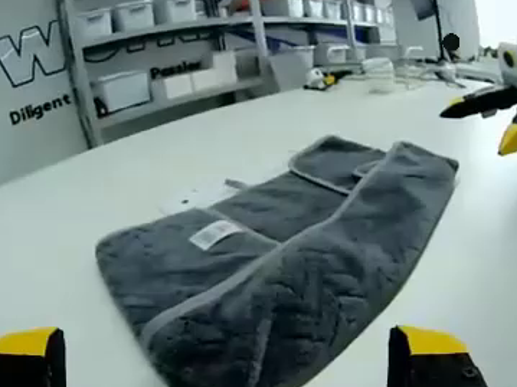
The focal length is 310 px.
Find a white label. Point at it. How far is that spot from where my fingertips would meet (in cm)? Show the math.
Where the fingertips would meet: pixel (219, 317), depth ≈ 12.4 cm
White label: pixel (216, 232), depth ≈ 31.9 cm
Forward = object depth − fingertip depth = 31.9 − 12.4 = 19.5 cm
Right of the fingertips ≈ -0.6 cm
Down from the fingertips ≈ -1.7 cm
Straight-line distance = √(forward² + right² + down²) = √(19.5² + (-0.6)² + (-1.7)²) = 19.6 cm
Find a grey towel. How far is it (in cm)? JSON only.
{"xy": [277, 272], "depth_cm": 19.6}
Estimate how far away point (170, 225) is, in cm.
34.8
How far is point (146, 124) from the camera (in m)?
2.574
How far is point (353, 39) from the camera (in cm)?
305.7
